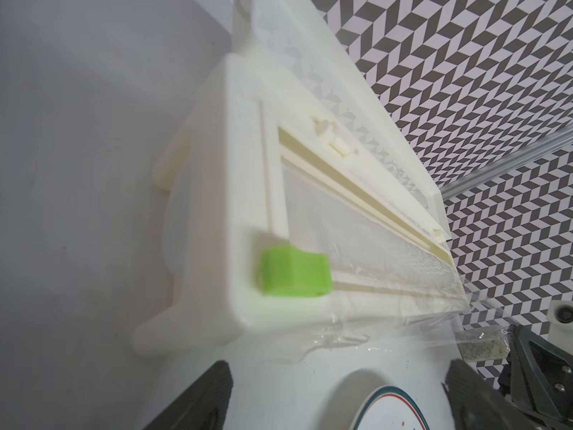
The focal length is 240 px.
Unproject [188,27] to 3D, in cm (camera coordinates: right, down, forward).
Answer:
(-8.6, -15.7, 23.1)

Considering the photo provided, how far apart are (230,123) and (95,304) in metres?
0.091

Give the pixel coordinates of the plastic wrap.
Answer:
(350,331)

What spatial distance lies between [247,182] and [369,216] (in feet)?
0.396

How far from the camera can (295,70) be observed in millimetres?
121

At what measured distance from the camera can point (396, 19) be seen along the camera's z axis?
321mm

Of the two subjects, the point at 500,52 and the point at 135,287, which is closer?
the point at 135,287

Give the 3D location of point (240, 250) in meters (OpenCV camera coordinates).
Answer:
(-0.012, 0.009, 0.066)

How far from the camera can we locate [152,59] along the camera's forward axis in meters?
0.187

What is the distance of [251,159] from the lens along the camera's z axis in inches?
3.36

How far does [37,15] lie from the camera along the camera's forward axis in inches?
5.59

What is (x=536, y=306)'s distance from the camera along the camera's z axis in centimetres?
53.8

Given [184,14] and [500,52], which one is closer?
[184,14]

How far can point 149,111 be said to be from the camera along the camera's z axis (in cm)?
16.8

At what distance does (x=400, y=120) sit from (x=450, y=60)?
12.2cm

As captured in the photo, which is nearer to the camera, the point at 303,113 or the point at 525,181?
the point at 303,113

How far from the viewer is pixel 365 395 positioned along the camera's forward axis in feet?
0.716

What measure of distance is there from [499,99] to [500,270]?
1.442 ft
